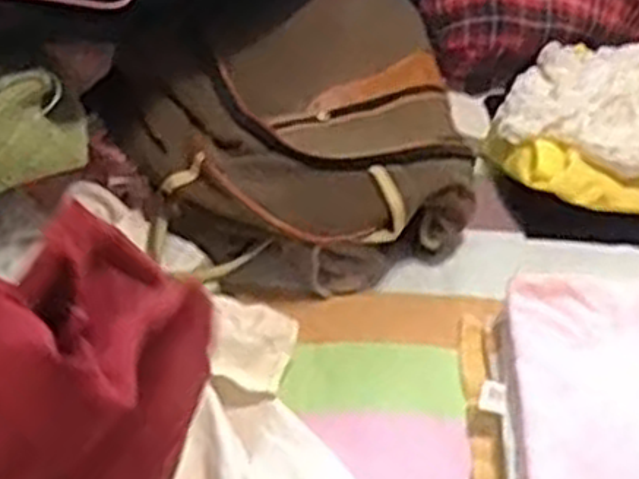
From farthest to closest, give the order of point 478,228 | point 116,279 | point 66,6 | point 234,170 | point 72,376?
point 478,228
point 234,170
point 66,6
point 116,279
point 72,376

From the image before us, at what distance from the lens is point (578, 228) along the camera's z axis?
3.978 feet

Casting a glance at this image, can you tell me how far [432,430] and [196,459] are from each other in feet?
0.752

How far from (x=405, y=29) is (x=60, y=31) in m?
0.497

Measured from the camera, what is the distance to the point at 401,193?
107.7 centimetres

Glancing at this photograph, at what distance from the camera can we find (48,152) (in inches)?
39.48

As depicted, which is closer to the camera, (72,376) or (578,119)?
(72,376)

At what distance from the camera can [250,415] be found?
96.9cm

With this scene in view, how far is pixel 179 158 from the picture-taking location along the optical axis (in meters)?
1.133

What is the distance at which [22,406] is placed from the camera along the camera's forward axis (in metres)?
0.277

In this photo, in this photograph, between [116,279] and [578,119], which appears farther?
[578,119]

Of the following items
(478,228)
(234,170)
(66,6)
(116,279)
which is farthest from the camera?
(478,228)

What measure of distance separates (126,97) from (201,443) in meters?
0.486

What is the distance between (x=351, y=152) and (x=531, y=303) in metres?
0.255

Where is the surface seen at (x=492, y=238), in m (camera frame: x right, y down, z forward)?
(0.205, -0.002, 1.205)

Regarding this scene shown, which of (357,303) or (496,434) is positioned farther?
(357,303)

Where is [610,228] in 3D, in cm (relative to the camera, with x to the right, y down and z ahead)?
(34.6, -1.4, 120.8)

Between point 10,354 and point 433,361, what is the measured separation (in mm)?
801

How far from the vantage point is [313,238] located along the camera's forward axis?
3.580ft

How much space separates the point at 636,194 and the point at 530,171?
12.6 centimetres

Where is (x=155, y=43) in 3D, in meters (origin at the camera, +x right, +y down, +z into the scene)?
(-0.196, -0.236, 1.184)

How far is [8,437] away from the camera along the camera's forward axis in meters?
0.278

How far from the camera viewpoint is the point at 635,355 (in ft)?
3.170
